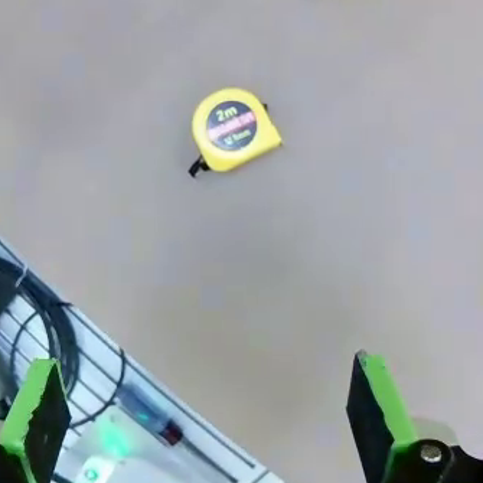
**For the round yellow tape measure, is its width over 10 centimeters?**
no

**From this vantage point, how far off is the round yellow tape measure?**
39.1 centimeters

